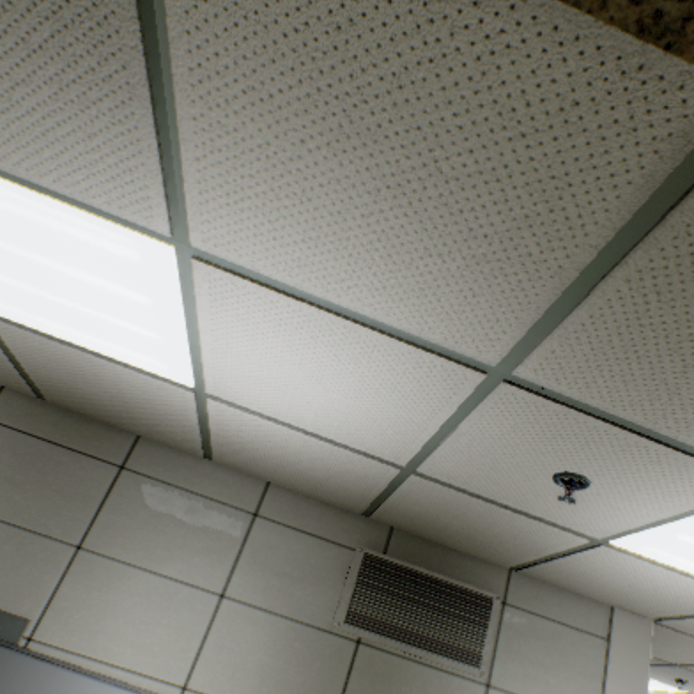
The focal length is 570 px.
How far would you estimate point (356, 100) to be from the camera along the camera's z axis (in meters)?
1.14

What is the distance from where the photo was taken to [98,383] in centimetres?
288

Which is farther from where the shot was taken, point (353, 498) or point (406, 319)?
point (353, 498)

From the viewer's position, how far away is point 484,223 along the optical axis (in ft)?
4.15

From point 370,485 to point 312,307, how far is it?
1448 mm

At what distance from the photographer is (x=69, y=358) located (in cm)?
272

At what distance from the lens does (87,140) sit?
1.48m

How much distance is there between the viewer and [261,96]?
1208 mm

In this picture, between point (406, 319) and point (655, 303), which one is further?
point (406, 319)

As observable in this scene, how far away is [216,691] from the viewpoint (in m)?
2.82

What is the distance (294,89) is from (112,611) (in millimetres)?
2838

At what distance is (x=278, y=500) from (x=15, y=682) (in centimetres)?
154

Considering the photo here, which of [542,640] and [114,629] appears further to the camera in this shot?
[542,640]

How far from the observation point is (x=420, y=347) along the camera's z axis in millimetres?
1734

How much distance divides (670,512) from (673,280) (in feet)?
4.26

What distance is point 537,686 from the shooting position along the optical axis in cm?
308

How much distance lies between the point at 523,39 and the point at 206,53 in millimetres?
590

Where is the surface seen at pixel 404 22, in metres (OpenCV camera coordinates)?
(0.10, -0.52, 1.00)

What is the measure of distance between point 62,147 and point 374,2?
3.04ft

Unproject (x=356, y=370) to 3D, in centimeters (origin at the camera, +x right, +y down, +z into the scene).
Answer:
(4, 9, 196)

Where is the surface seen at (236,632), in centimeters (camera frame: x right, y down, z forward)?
(-61, 158, 298)

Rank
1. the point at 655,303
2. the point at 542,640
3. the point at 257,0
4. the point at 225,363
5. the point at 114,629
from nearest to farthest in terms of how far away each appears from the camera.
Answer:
the point at 257,0
the point at 655,303
the point at 225,363
the point at 114,629
the point at 542,640

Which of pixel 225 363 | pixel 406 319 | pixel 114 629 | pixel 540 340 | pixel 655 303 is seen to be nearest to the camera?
pixel 655 303
